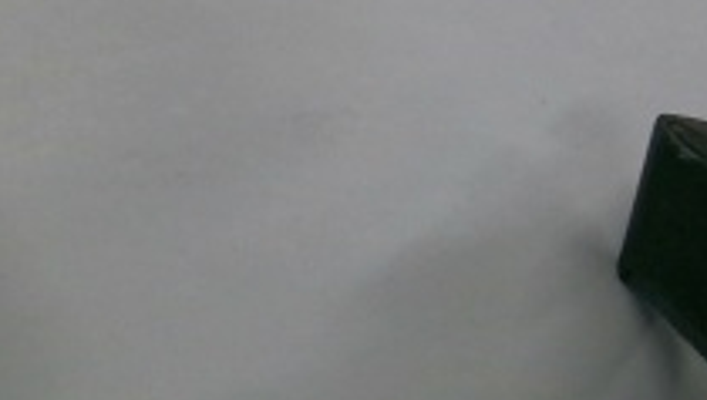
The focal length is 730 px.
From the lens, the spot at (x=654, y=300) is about 0.103 meters away.
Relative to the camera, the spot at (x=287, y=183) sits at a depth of 0.130 meters.
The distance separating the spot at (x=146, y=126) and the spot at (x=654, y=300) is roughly 0.083 meters.
